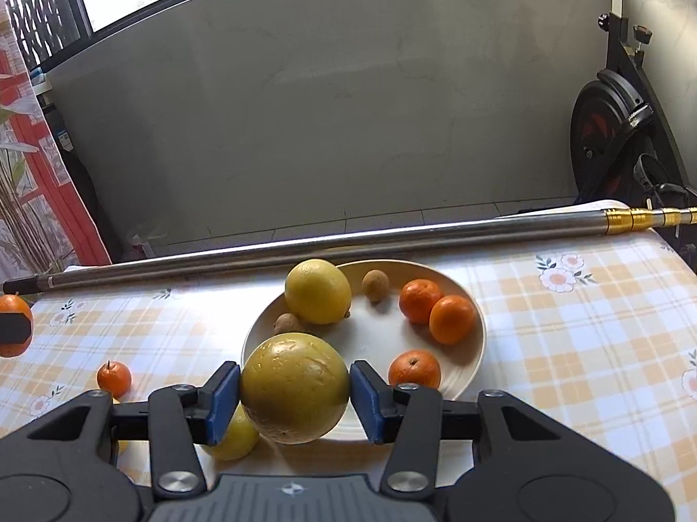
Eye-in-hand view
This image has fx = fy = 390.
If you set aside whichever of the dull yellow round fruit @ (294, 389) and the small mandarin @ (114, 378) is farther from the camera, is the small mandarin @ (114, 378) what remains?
no
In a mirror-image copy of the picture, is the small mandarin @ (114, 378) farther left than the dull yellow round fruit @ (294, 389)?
no
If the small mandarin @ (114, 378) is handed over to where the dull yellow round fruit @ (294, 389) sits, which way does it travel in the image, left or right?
right
